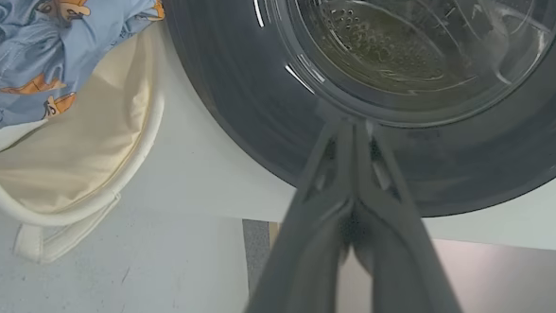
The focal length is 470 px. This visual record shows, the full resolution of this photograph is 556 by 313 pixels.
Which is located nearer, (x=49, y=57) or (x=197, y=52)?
(x=49, y=57)

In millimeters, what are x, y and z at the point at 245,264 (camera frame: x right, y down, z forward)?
(-94, 348, 1640)

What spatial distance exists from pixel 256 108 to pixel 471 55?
23.7 cm

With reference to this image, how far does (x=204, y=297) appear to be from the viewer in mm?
1366

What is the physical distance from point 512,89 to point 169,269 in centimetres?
91.6

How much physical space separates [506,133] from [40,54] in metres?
0.41

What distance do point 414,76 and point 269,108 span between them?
6.36 inches

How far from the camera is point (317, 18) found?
50.0 cm

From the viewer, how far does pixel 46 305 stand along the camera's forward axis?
79.3cm

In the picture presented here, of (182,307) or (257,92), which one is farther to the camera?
(182,307)

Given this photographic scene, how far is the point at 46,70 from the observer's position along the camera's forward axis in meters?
0.35

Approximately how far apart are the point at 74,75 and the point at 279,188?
0.30m

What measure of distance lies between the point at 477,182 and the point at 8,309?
63.9 centimetres

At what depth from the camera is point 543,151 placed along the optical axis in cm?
42.9

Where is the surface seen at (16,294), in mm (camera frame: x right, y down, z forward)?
(-347, 182, 730)

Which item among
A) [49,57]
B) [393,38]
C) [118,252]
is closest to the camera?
[49,57]

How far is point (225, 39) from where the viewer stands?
1.597 ft

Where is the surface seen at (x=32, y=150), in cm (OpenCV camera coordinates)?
(-21.6, -0.8, 46.4)

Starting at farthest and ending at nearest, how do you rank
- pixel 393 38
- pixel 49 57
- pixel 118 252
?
1. pixel 118 252
2. pixel 393 38
3. pixel 49 57

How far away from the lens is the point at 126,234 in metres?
0.97

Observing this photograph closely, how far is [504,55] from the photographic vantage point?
1.433 ft

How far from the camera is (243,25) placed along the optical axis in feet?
1.59

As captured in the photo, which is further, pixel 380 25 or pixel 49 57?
pixel 380 25
